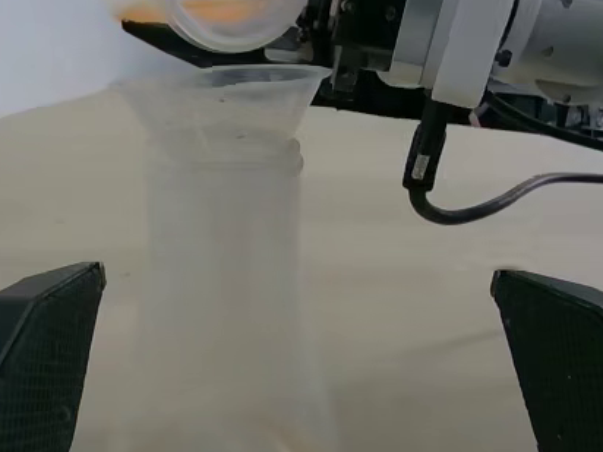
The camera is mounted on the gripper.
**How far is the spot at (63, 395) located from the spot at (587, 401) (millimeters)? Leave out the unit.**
70

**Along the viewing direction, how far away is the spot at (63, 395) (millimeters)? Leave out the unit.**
77

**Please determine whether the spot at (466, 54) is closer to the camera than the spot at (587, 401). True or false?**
False.

